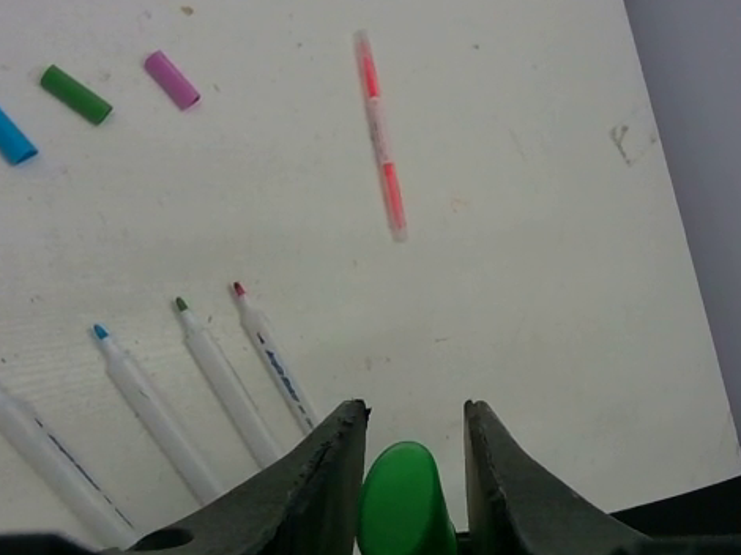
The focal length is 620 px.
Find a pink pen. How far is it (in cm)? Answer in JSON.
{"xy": [380, 136], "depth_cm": 42.4}
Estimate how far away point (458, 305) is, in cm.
44.7
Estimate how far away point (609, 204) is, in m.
0.61
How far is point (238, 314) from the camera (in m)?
0.34
